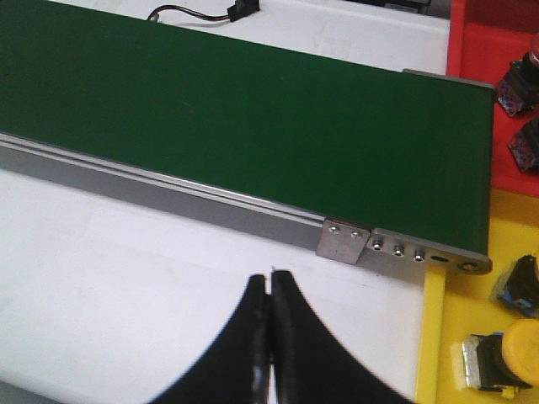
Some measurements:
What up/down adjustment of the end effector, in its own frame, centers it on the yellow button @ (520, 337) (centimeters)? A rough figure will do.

9 cm down.

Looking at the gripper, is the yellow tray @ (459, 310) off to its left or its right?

Right.

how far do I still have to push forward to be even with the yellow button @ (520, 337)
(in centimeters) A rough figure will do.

About 10 cm.

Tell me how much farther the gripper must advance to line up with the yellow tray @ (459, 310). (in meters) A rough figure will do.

About 0.18 m.

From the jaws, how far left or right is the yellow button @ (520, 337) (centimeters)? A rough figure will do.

14 cm to the right.

